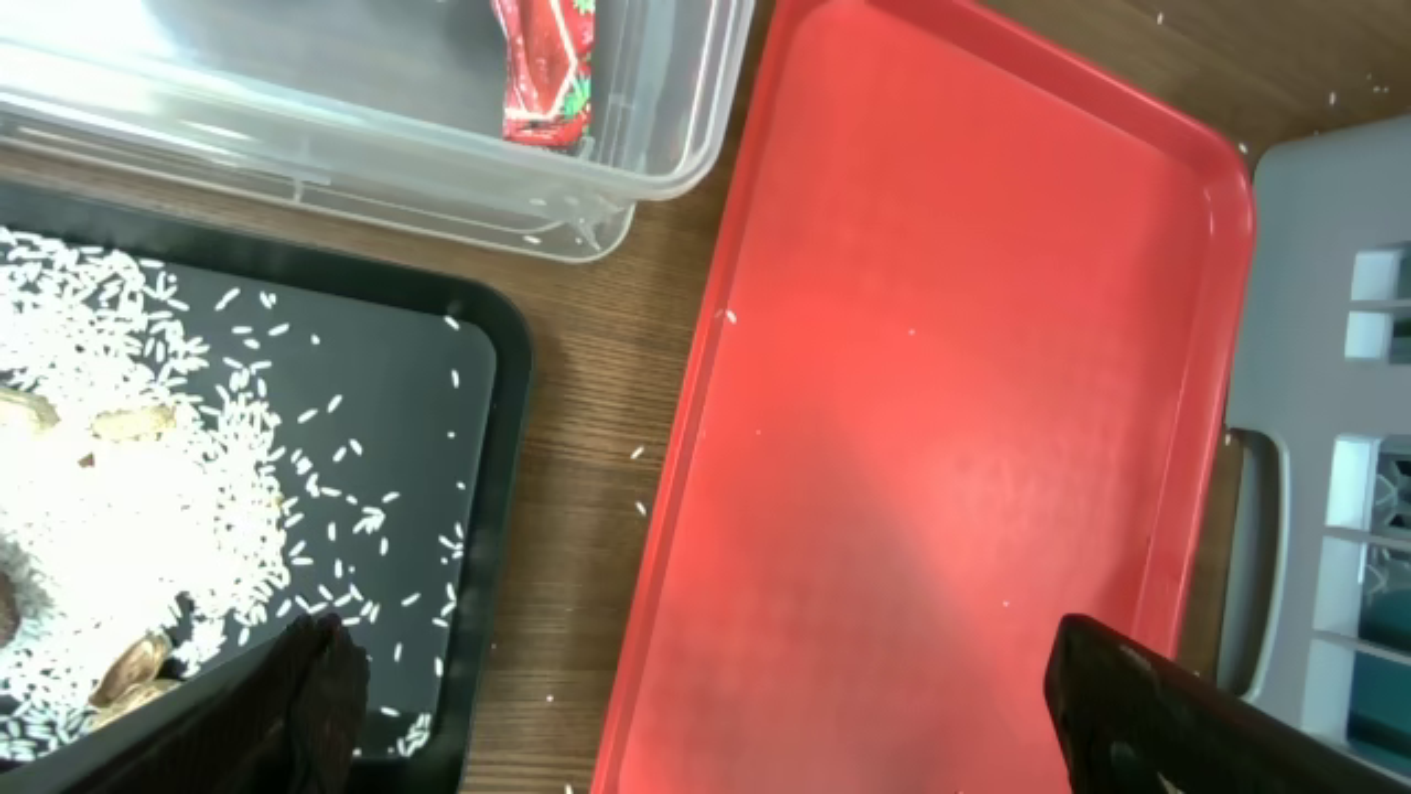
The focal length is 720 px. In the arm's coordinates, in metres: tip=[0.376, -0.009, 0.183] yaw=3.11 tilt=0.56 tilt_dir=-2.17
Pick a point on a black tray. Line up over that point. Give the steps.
Black tray: at (497, 444)
Where the gripper would land: (543, 487)
Gap right in the image ≈ -0.019 m
Gap up in the image ≈ 0.017 m
Image right, in the arm's axes = (cos(yaw), sin(yaw)) = (cos(3.11), sin(3.11)) = (-1.000, 0.032)
Image up, in the arm's axes = (-sin(yaw), cos(yaw)) = (-0.032, -1.000)
Move = gap right × image right + gap up × image up = -0.019 × (-1.000, 0.032) + 0.017 × (-0.032, -1.000) = (0.018, -0.018) m
New position = tip + move = (0.376, -0.009) + (0.018, -0.018) = (0.394, -0.027) m
Length of the move = √(0.018² + (-0.018)²) = 0.025 m
Lined up before the move (within 0.02 m)? 0.025 ≥ 0.02, so no
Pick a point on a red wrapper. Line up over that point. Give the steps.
Red wrapper: at (545, 69)
Where the gripper would land: (543, 487)
Gap right in the image ≈ -0.004 m
Gap up in the image ≈ 0.154 m
Image right, in the arm's axes = (cos(yaw), sin(yaw)) = (cos(3.11), sin(3.11)) = (-1.000, 0.032)
Image up, in the arm's axes = (-sin(yaw), cos(yaw)) = (-0.032, -1.000)
Move = gap right × image right + gap up × image up = -0.004 × (-1.000, 0.032) + 0.154 × (-0.032, -1.000) = (-0.001, -0.154) m
New position = tip + move = (0.376, -0.009) + (-0.001, -0.154) = (0.375, -0.163) m
Length of the move = √((-0.001)² + (-0.154)²) = 0.154 m
Lined up before the move (within 0.02 m)? 0.154 ≥ 0.02, so no
